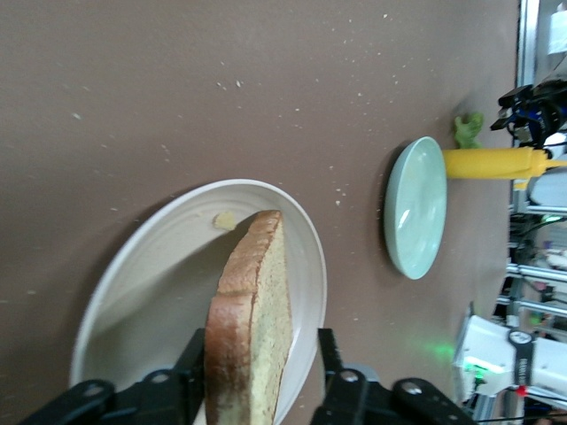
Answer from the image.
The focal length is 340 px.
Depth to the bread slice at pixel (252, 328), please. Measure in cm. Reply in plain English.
In camera coordinates, the bread slice at pixel (252, 328) has a depth of 13.8 cm.
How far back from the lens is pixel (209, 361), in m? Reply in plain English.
Pixel (209, 361) appears at a camera distance of 0.132 m.
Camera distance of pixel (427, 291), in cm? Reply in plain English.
Looking through the camera, pixel (427, 291) is about 60.8 cm away.
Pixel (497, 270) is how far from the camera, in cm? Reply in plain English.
Pixel (497, 270) is at a depth of 121.9 cm.
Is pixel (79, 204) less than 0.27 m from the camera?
Yes.
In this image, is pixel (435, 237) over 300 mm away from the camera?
Yes.
